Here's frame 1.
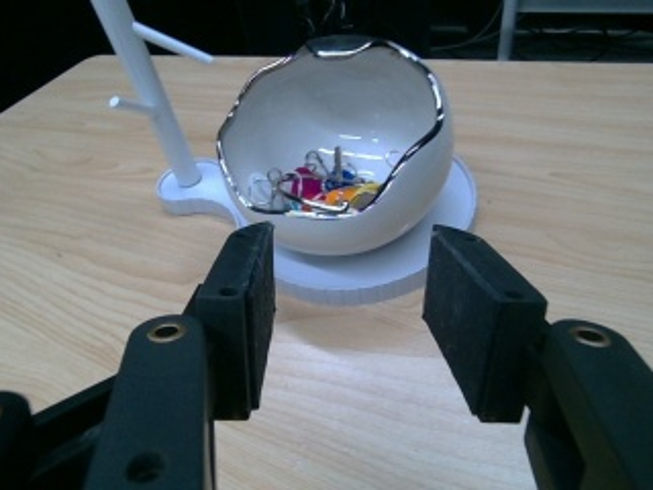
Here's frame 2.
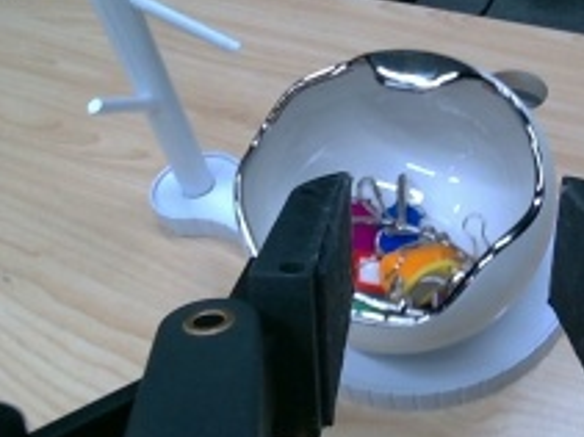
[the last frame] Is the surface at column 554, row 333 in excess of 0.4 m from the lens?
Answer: No
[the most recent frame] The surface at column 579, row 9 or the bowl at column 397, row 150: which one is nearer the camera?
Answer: The bowl at column 397, row 150
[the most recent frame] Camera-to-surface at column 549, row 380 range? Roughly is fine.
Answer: 0.26 m
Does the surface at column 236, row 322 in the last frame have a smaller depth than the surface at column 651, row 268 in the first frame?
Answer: Yes
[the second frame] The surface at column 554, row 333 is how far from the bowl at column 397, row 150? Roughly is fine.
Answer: 0.12 m
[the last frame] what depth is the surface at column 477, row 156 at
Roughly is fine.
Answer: 0.28 m
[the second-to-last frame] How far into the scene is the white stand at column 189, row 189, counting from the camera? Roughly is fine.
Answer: 0.36 m
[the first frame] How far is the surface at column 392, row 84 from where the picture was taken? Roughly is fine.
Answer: 0.27 m
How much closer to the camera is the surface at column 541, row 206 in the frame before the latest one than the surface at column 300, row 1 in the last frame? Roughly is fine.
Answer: 0.24 m
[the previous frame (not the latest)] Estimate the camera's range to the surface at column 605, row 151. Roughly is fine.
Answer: 0.32 m
